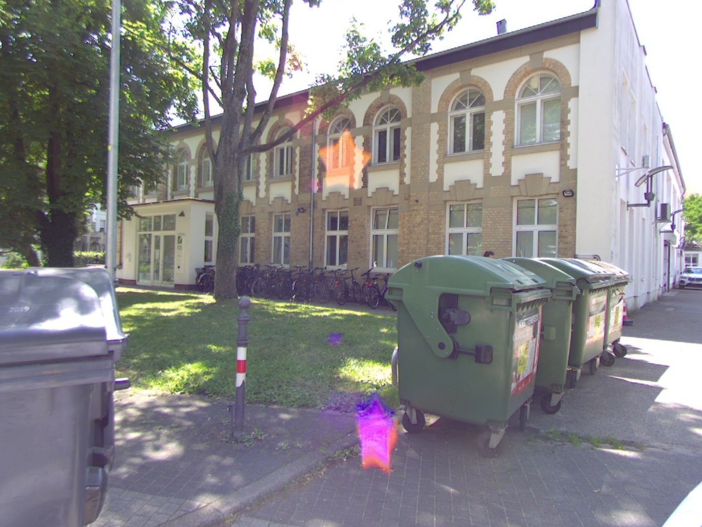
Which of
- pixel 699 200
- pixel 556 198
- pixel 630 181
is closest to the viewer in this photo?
pixel 556 198

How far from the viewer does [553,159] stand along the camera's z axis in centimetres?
1348

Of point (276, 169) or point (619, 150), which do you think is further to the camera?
point (276, 169)

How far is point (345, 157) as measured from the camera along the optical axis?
18214 millimetres

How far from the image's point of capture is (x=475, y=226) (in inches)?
588

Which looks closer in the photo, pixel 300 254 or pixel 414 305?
pixel 414 305

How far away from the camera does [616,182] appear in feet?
41.7

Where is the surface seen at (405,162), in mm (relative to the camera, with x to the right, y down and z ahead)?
(1814, -3243, 16038)

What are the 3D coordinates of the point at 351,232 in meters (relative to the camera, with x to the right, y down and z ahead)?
(0.01, -1.08, 17.34)

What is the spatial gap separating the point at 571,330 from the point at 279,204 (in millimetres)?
15371

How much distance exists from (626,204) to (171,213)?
17.3m

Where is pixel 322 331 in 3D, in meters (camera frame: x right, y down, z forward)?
(-0.48, 1.08, 7.95)

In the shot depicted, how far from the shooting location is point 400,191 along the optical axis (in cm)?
1619

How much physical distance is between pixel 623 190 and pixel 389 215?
7090mm

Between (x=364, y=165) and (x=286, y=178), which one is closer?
(x=364, y=165)

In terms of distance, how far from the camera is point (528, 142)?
14019mm

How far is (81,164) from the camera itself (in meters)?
13.5

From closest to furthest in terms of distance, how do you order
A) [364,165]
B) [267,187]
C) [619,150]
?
[619,150]
[364,165]
[267,187]

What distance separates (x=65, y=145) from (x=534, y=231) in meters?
14.1

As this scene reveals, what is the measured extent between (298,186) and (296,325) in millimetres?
11135

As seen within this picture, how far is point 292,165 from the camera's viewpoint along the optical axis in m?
19.1

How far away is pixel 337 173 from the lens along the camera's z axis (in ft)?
58.3

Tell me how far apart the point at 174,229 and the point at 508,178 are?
45.3ft
